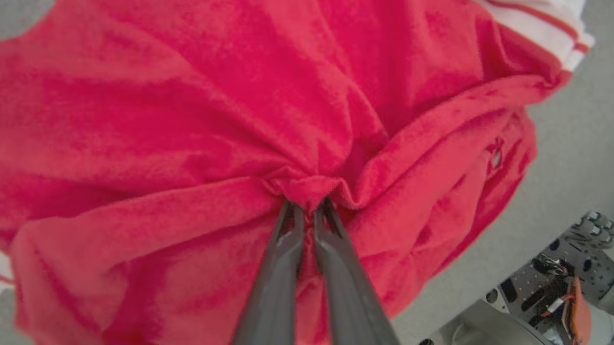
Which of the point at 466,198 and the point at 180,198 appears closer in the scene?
the point at 180,198

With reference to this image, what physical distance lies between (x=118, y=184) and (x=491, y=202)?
0.606 feet

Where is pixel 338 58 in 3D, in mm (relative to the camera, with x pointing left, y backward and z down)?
(-14, -109, -49)

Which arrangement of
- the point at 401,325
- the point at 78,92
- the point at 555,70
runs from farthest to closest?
1. the point at 401,325
2. the point at 555,70
3. the point at 78,92

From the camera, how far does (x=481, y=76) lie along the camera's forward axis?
11.8 cm

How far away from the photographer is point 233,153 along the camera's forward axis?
10.0 cm

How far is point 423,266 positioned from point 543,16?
0.136 meters

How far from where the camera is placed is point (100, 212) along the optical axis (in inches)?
3.59

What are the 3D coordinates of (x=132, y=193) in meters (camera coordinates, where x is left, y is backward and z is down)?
(0.068, -0.101, 0.008)

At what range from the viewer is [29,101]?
0.085 metres

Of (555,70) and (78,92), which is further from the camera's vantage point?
(555,70)

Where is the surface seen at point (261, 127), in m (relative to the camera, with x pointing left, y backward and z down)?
(0.017, -0.098, -0.017)

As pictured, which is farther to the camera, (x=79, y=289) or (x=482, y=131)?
(x=482, y=131)

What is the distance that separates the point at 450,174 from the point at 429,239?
0.110 feet

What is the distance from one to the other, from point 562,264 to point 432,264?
0.497 m

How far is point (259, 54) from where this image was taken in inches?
3.87

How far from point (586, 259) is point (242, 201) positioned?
0.628 m

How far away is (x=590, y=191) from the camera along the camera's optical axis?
7.79 inches

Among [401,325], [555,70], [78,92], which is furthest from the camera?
[401,325]

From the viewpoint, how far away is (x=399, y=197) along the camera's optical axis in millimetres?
100

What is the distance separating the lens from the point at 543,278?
0.462m

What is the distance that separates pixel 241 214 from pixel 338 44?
3.24 inches

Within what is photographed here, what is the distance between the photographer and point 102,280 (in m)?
0.097
